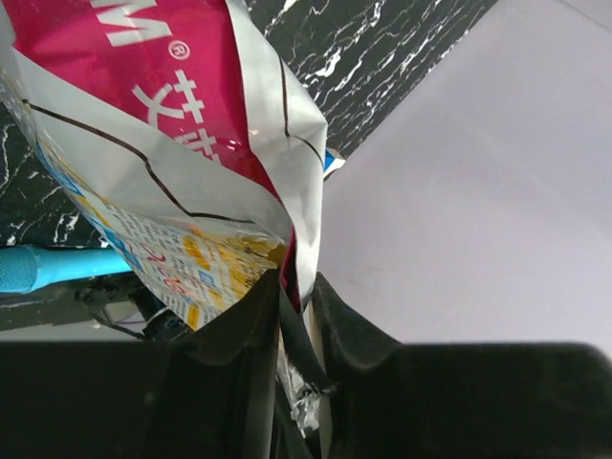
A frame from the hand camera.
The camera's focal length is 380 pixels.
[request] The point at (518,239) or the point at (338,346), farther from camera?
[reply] point at (518,239)
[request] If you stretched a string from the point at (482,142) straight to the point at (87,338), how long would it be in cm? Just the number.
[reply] 76.7
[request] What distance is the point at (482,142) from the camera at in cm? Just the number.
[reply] 66.6
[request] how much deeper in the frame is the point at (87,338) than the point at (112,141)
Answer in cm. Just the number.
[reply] 48.7
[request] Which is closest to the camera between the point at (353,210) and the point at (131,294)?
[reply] point at (131,294)
